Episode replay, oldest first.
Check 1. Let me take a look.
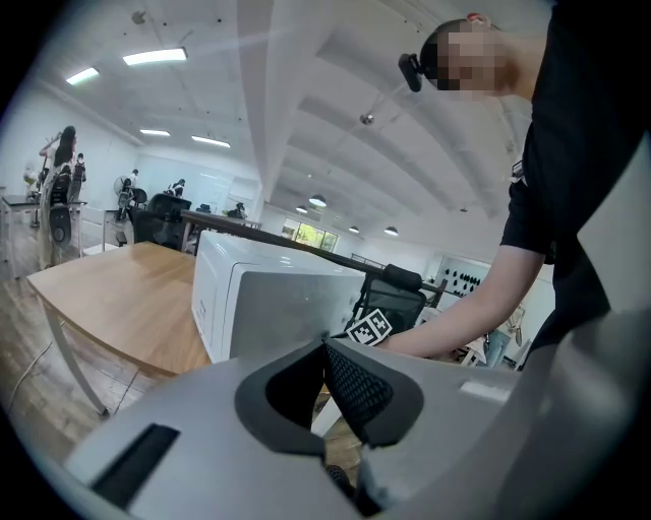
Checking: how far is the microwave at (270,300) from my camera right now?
approximately 23 cm
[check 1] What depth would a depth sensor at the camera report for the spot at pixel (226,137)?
approximately 351 cm
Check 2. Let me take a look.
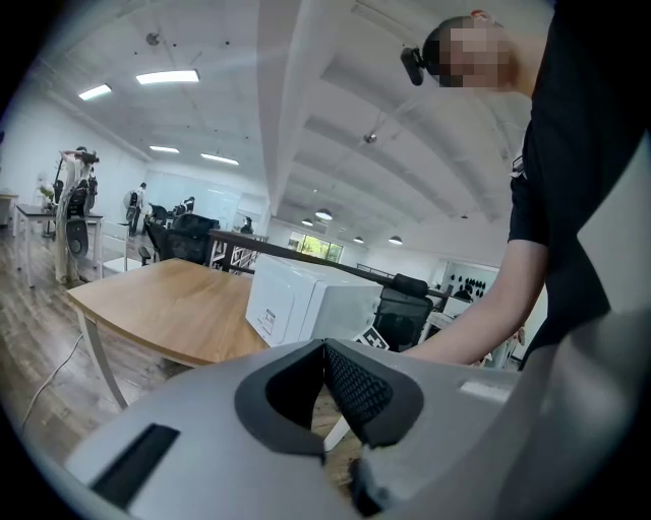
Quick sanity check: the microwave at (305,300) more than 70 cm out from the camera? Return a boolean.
false
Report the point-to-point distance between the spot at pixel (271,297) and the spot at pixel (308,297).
approximately 15 cm
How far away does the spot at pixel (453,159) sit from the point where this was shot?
approximately 223 cm
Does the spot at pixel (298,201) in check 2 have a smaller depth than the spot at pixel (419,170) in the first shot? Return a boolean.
false
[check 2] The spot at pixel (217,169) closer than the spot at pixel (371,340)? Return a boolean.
false
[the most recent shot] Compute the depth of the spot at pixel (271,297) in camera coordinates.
approximately 42 cm
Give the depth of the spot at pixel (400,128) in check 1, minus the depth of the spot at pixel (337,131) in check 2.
-52 cm
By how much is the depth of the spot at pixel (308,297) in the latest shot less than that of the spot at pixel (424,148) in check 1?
216 cm
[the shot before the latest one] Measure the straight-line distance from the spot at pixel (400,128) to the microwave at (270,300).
approximately 366 cm
